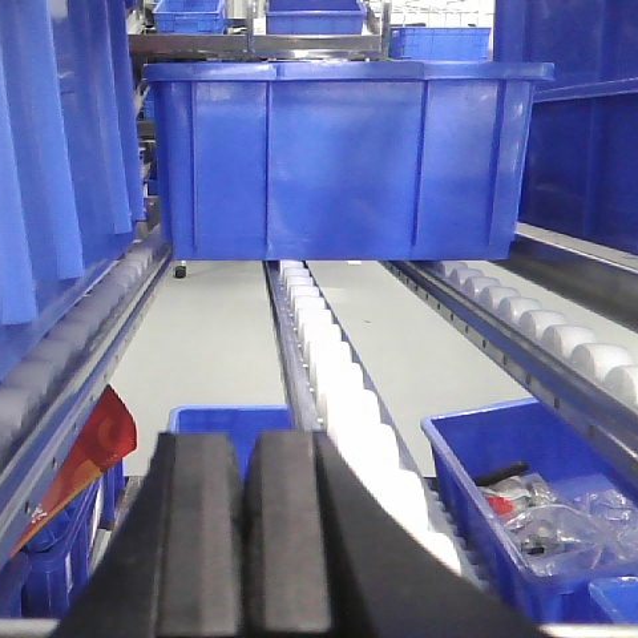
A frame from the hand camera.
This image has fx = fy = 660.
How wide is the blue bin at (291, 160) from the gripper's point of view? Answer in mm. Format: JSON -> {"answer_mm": 168}
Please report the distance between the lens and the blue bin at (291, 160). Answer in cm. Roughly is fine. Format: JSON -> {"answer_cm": 59}
